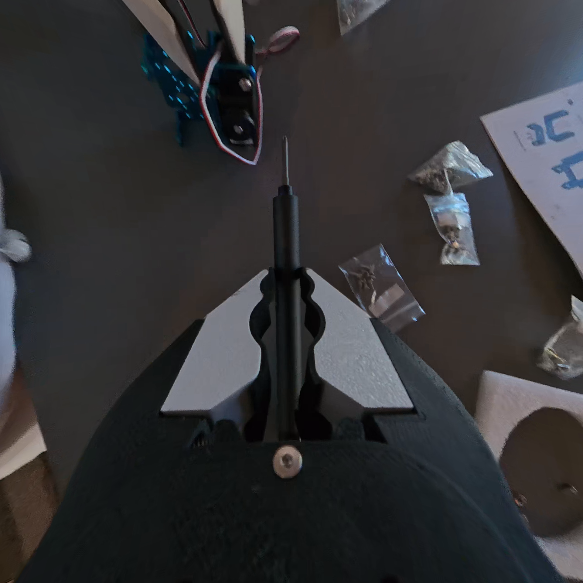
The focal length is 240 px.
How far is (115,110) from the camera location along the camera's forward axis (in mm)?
182

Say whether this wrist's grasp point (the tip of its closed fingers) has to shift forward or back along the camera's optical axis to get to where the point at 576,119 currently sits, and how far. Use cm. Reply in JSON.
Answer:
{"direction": "forward", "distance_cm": 6.9}

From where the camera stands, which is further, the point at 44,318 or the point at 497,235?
the point at 497,235

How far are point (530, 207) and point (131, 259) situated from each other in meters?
0.320

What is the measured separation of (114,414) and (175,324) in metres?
0.110

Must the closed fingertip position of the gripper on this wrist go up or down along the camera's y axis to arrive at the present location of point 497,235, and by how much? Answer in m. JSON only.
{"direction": "up", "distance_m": 0.033}

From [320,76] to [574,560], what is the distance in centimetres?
39.2

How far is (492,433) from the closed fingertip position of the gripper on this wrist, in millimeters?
177

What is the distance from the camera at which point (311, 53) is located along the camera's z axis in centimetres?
20.5

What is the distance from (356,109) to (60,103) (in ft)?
0.736

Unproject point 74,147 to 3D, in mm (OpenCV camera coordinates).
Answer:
(-155, -103, 175)

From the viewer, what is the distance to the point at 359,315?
9.6cm

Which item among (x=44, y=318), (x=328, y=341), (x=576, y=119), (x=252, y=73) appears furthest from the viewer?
(x=576, y=119)

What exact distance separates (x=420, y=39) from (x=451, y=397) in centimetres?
30.3

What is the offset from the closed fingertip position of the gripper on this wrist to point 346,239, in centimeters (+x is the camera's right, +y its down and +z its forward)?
(4.4, -2.7, 3.4)

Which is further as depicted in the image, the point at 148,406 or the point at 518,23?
the point at 518,23

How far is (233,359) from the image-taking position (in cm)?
7.8

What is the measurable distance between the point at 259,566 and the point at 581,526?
0.924ft

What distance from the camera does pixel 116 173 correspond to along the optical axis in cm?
17.6

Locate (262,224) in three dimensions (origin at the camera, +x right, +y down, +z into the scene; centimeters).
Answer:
(-2.2, -5.0, 18.2)

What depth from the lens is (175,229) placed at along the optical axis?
0.575 feet

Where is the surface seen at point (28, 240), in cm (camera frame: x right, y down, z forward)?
(-17.6, -3.4, 16.4)

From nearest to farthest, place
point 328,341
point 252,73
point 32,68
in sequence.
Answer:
point 328,341
point 252,73
point 32,68

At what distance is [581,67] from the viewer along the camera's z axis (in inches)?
9.13

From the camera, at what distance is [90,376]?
0.516ft

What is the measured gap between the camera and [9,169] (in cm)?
16.9

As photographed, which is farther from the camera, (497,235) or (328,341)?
(497,235)
